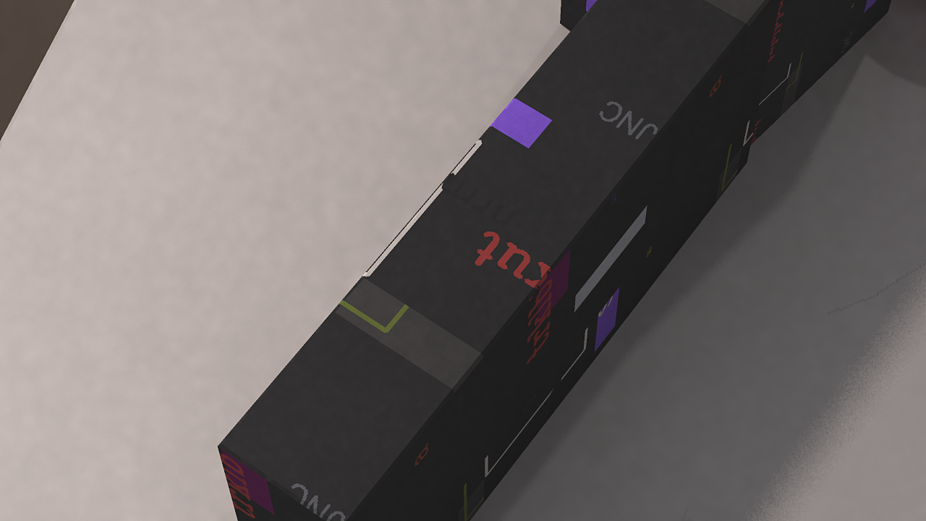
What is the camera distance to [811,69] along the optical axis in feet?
2.05

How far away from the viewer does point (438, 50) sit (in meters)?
0.64

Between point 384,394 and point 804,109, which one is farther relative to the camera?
point 804,109

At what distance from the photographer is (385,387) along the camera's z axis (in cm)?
48.8

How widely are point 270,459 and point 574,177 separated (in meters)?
0.10

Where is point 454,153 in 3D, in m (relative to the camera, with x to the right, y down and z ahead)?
(-0.002, -0.032, 0.626)

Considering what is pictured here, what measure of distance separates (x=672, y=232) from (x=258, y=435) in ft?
0.52

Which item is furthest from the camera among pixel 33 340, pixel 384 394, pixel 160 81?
pixel 160 81

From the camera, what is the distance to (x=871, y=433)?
0.58 m

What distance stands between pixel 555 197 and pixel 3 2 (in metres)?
0.67

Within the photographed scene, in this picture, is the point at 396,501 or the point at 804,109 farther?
the point at 804,109

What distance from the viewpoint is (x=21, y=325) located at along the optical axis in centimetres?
59.9

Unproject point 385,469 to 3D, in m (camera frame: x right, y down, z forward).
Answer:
(-0.018, 0.048, 0.478)

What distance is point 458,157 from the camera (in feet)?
2.05

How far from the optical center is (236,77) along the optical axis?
0.64 metres

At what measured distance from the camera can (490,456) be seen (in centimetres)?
54.9

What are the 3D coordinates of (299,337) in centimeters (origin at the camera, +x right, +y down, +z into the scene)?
(-4.7, 2.2, 59.6)

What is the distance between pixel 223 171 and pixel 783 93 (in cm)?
16.7

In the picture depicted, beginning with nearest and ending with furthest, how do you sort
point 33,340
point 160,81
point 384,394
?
1. point 384,394
2. point 33,340
3. point 160,81

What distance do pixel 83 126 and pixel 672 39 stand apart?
0.637ft

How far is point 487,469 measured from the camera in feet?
1.82

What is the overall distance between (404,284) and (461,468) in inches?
2.24
